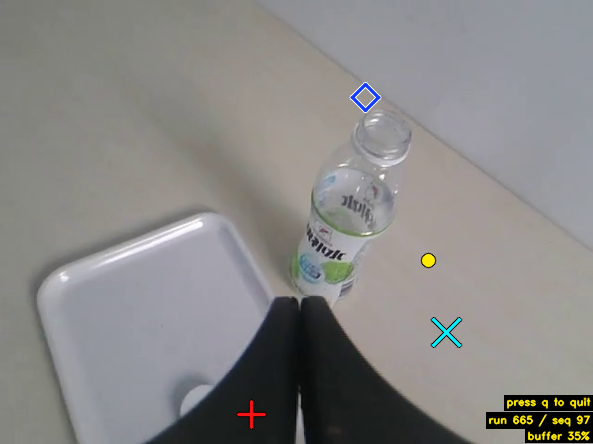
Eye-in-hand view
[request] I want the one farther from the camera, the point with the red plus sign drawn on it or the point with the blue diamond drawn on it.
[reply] point with the blue diamond drawn on it
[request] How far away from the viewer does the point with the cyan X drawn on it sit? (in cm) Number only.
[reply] 47.9
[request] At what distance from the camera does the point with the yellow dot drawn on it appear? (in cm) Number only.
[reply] 53.0
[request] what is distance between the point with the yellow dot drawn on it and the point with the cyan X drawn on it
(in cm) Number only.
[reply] 8.6
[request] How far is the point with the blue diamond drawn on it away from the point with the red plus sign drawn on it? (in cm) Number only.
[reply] 65.8
